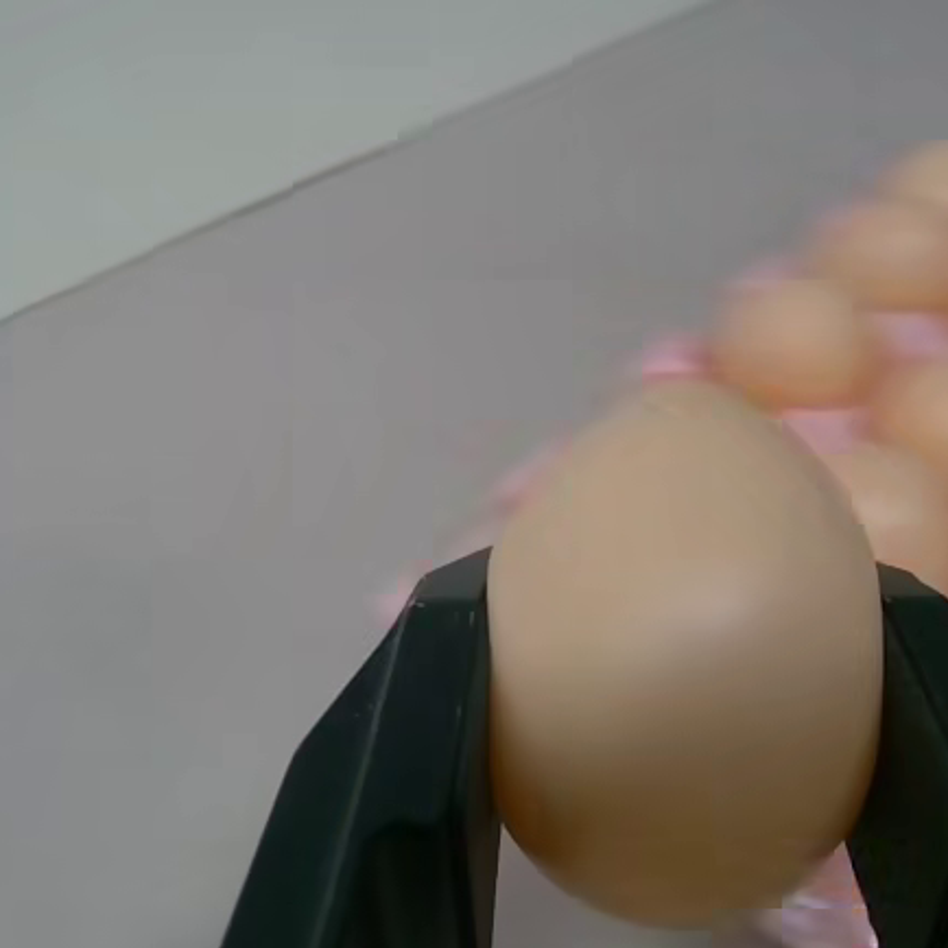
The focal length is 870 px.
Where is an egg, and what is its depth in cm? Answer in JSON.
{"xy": [686, 621], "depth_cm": 6.7}
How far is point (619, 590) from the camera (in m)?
0.07
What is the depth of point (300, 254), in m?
0.28
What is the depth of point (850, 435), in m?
0.19
